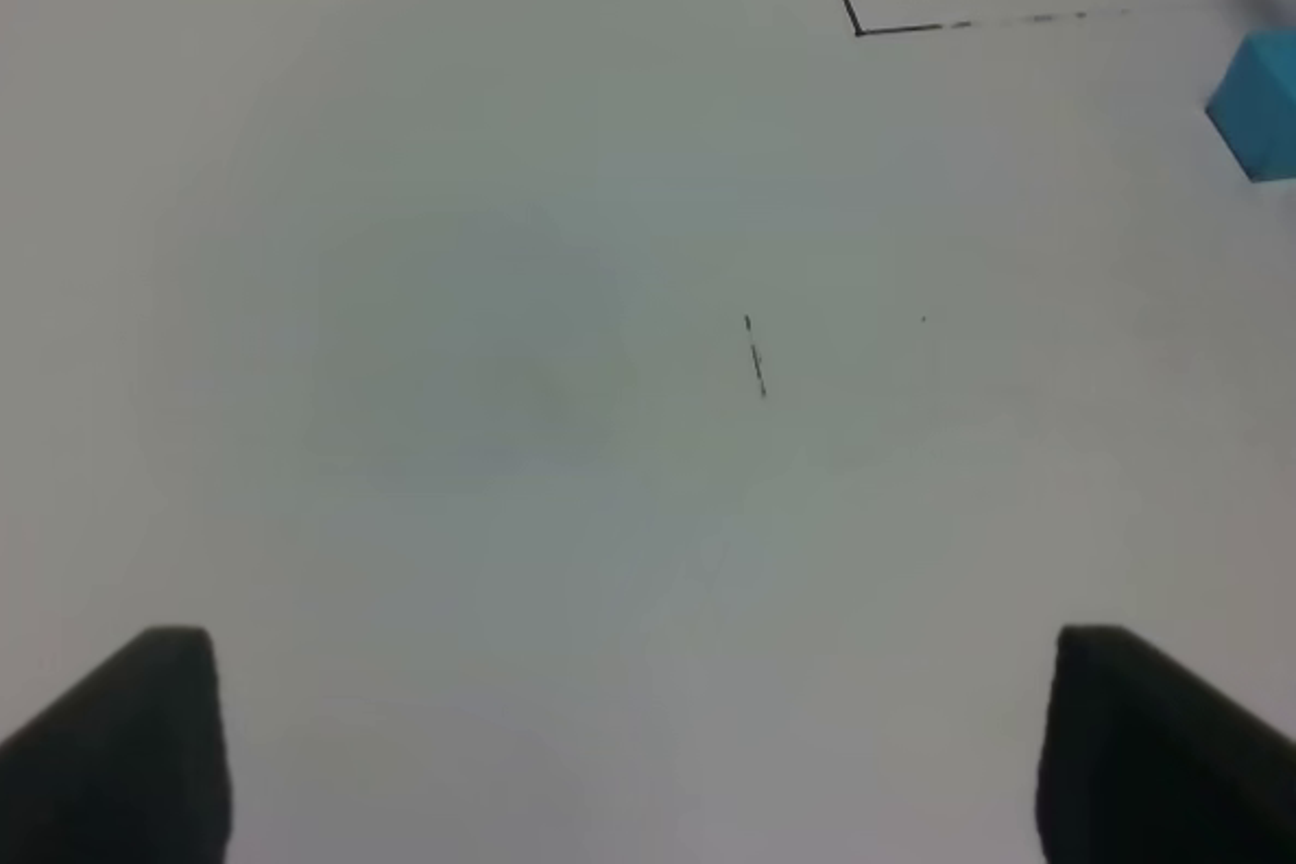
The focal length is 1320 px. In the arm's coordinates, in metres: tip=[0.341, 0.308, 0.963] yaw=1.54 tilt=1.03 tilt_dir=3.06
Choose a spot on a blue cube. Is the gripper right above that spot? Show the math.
Blue cube: at (1255, 101)
Spot straight below the gripper: below the image
Offset right in the image ≈ 0.251 m
Offset up in the image ≈ 0.308 m
Image right, in the arm's axes = (cos(yaw), sin(yaw)) = (cos(1.54), sin(1.54)) = (0.031, 1.000)
Image up, in the arm's axes = (-sin(yaw), cos(yaw)) = (-1.000, 0.031)
Move = offset right × image right + offset up × image up = 0.251 × (0.031, 1.000) + 0.308 × (-1.000, 0.031) = (-0.300, 0.261) m
New position = tip + move = (0.341, 0.308) + (-0.300, 0.261) = (0.041, 0.569) m
Length of the move = √((-0.300)² + 0.261²) = 0.398 m
Lined up (within 0.02 m)? 0.398 ≥ 0.02, so no
